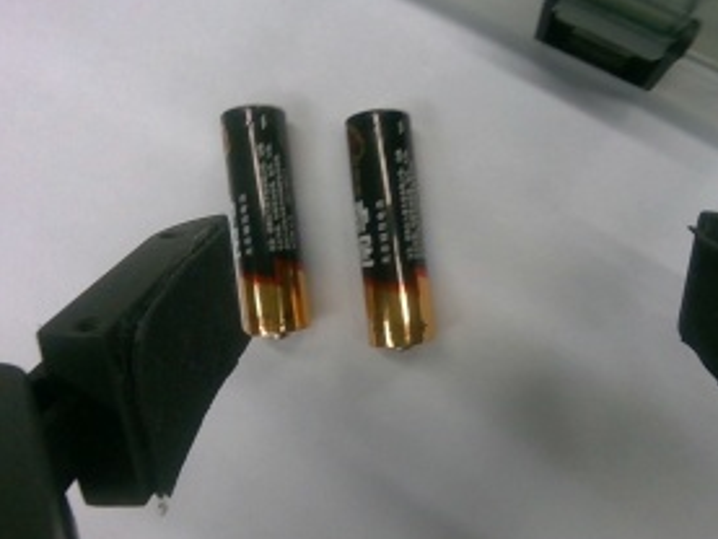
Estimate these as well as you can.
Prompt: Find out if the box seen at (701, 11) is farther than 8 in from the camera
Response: No

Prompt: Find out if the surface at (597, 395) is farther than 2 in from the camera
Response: Yes

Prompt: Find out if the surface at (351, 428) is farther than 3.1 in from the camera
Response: Yes

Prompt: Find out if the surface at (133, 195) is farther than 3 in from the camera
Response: Yes

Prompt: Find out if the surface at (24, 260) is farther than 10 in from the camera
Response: No

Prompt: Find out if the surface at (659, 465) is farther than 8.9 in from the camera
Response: No

